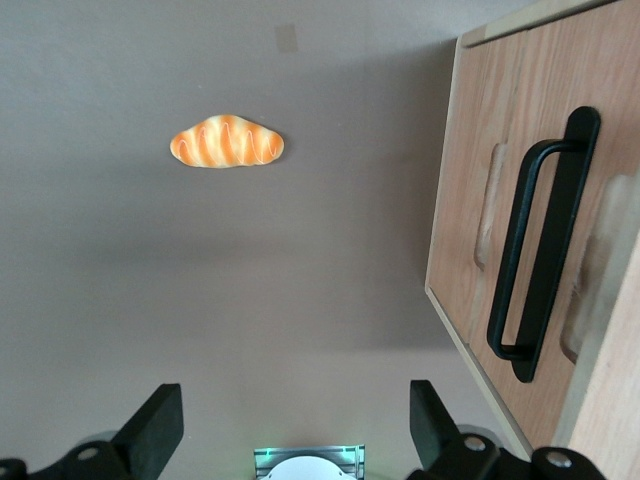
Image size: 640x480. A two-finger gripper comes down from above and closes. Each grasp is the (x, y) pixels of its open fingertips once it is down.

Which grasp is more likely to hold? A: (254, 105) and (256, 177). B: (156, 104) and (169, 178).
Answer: A

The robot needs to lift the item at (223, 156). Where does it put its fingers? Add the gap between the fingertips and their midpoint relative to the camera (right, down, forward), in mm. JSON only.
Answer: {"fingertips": [[226, 106], [231, 174]], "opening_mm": 83, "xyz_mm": [-118, -131, 486]}

